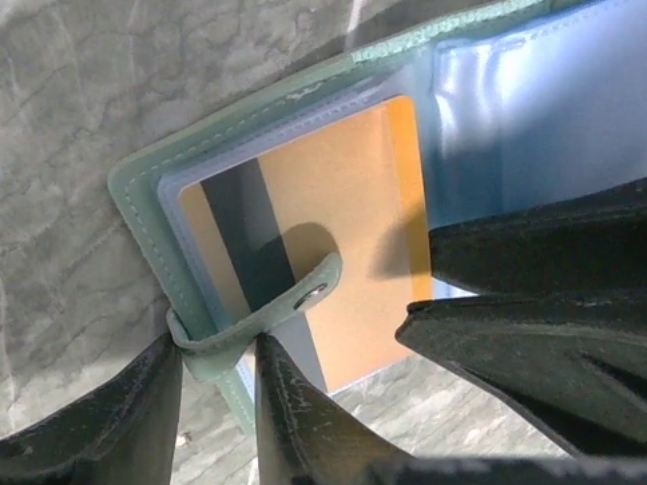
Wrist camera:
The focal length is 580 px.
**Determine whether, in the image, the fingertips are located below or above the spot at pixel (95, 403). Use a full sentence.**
In the image, the fingertips are above the spot at pixel (95, 403).

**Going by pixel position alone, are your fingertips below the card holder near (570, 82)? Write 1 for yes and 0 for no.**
1.

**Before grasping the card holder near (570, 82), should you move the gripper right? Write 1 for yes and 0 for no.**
1

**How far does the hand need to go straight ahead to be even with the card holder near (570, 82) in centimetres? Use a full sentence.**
The gripper's remaining advance to be level with the card holder near (570, 82) is 5.0 centimeters.

